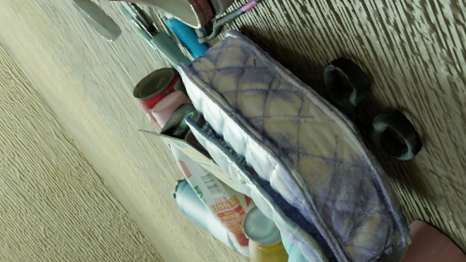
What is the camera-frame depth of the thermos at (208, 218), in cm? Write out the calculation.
Opposite edges: (177, 181), (248, 257)
Physical size across the line of sight ≈ 13.4 cm
Size in pixels = √((248 − 177)² + (257 − 181)²) = 104 px
Focal length ≈ 860 px
Depth = focal length × physical size ÷ size in pixels = 860 × 13.4 ÷ 104 = 110.8 cm
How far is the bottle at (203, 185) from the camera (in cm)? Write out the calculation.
Opposite edges: (163, 136), (247, 256)
Physical size across the line of sight ≈ 15.6 cm
Size in pixels = √((247 − 163)² + (256 − 136)²) = 146 px
Depth = focal length × physical size ÷ size in pixels = 860 × 15.6 ÷ 146 = 91.9 cm
